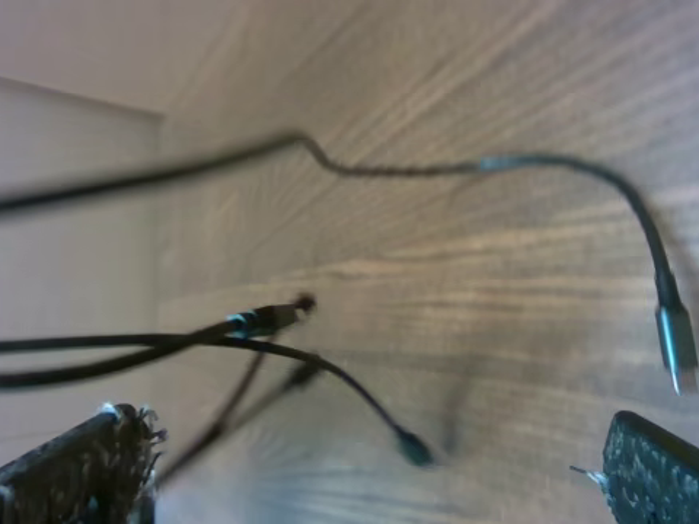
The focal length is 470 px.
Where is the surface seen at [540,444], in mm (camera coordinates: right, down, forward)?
(98, 93, 235)

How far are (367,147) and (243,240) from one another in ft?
0.882

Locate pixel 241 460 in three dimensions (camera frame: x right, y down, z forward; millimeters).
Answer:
(-128, 238, 575)

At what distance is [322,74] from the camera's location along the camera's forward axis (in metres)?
0.441

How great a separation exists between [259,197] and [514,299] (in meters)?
0.373

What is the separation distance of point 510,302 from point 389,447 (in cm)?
15.1

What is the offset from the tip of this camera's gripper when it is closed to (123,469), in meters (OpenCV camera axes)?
(-0.045, 0.001, -0.011)

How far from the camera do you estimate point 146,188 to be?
102.4 centimetres

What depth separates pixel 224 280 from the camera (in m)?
0.644

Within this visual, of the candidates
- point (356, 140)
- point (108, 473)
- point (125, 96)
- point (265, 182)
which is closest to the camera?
point (108, 473)

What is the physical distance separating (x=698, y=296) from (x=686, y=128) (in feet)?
0.225

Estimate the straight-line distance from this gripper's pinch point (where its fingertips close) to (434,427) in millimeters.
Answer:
223

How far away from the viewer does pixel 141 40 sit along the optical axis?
743mm

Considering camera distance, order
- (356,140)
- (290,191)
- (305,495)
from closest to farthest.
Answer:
1. (356,140)
2. (305,495)
3. (290,191)

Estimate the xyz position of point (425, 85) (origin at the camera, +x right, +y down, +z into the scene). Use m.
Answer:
(0.052, -0.120, 0.318)

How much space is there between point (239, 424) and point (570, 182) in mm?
492

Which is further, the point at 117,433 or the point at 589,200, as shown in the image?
the point at 589,200

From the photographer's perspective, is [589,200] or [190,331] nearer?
[589,200]

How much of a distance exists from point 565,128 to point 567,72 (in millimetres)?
29

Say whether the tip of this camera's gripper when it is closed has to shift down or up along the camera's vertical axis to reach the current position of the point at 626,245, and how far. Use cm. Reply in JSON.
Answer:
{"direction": "up", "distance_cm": 4.2}

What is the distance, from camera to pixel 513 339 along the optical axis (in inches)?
9.90

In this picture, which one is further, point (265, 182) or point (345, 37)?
point (265, 182)

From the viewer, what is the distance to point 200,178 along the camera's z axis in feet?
2.501

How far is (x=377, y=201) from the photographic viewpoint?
36.0 cm

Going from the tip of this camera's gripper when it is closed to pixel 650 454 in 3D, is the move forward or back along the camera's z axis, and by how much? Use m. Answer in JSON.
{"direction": "back", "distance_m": 0.019}

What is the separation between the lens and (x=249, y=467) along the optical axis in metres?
0.553

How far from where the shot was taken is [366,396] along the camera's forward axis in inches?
14.36
